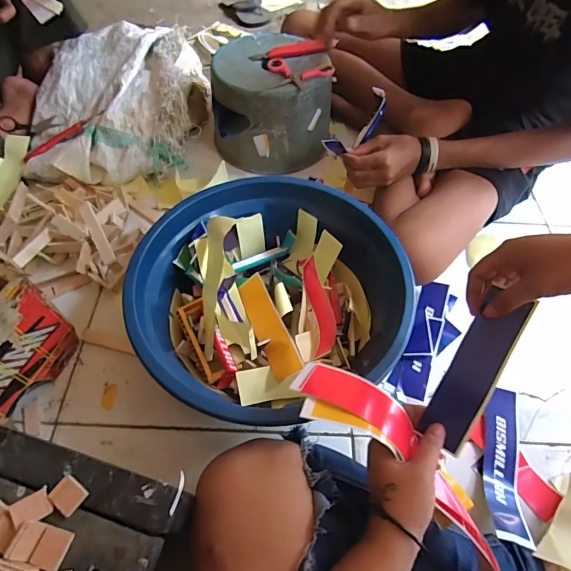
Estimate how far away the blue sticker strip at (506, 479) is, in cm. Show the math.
Edges: (495, 389), (515, 543)
Real span ≈ 20.0 cm
Span in the image = √((515 - 495)² + (543 - 389)²) = 155 px
Focal length ≈ 390 px
Distance from the camera = focal length × real span / span in the image = 390 × 20.0 / 155 = 50.3 cm
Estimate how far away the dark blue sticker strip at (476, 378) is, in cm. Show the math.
Edges: (533, 301), (451, 454)
Real span ≈ 16.2 cm
Span in the image = √((533 - 451)² + (454 - 301)²) = 174 px
Distance from the camera = focal length × real span / span in the image = 390 × 16.2 / 174 = 36.3 cm
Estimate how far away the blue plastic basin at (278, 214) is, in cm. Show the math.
Edges: (123, 300), (415, 300)
Real span ≈ 41.3 cm
Span in the image = 415 - 123 = 292 px
Distance from the camera = focal length × real span / span in the image = 390 × 41.3 / 292 = 55.2 cm
